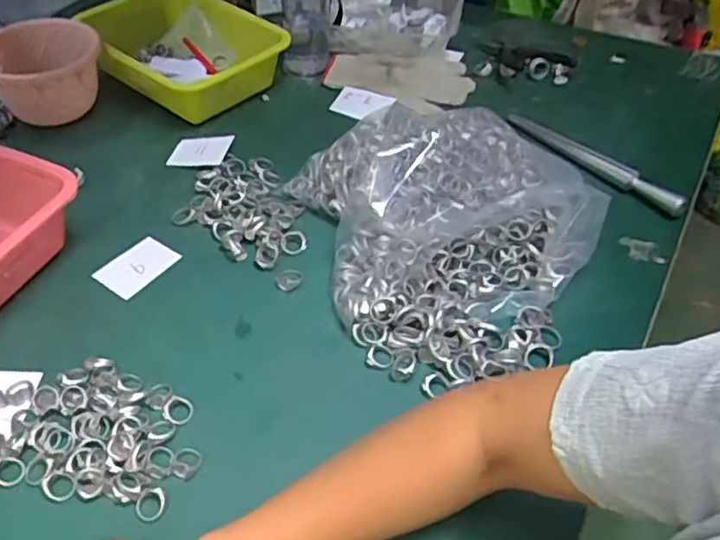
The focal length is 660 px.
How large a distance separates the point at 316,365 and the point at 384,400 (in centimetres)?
6.9

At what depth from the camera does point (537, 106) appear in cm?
88.2

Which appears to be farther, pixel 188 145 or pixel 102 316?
pixel 188 145

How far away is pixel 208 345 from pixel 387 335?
162 millimetres

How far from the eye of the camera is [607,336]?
2.015ft

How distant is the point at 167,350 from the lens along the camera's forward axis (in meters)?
0.57

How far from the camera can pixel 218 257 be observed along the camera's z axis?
2.197ft

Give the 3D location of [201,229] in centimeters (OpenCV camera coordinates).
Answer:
(-16.9, -4.3, 69.3)

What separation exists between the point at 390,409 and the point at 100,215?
1.331 feet

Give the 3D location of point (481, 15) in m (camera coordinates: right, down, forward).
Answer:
(0.199, -0.420, 1.098)

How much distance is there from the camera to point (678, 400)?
1.013ft

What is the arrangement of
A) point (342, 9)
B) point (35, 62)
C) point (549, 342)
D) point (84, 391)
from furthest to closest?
point (342, 9)
point (35, 62)
point (549, 342)
point (84, 391)

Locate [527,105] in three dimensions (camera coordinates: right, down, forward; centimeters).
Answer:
(22.1, -21.8, 88.5)

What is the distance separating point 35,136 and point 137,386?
45.5 centimetres

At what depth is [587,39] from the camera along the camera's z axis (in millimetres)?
1060

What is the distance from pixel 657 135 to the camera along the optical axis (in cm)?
82.4

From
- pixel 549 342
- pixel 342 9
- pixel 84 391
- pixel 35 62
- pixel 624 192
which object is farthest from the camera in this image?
pixel 342 9

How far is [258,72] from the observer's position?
864mm

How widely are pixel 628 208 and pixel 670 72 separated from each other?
14.01 inches

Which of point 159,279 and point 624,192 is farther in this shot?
point 624,192

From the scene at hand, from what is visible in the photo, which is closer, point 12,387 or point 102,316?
point 12,387

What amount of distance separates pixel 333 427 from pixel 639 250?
37.6 centimetres

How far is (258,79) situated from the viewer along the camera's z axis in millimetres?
877
